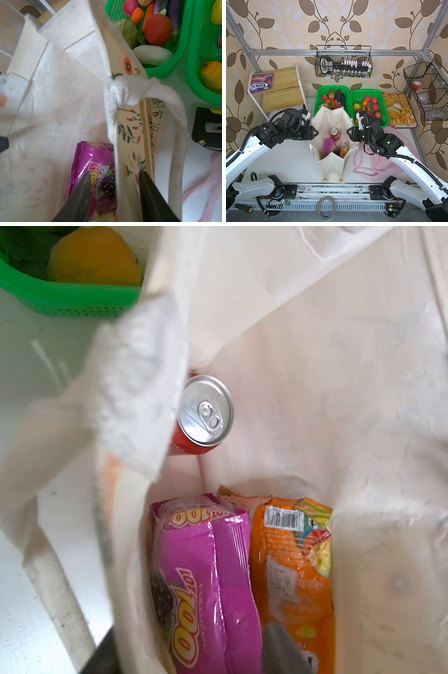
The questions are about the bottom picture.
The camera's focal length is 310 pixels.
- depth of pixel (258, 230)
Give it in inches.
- It's roughly 5.1 in from the lens.
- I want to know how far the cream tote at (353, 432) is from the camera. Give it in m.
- Roughly 0.228 m from the viewpoint.
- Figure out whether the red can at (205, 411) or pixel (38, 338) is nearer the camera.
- the red can at (205, 411)
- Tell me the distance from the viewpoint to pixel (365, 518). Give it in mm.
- Around 229 mm.
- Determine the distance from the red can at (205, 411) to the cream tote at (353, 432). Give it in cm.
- Around 11.1 cm.
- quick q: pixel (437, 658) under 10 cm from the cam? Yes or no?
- No
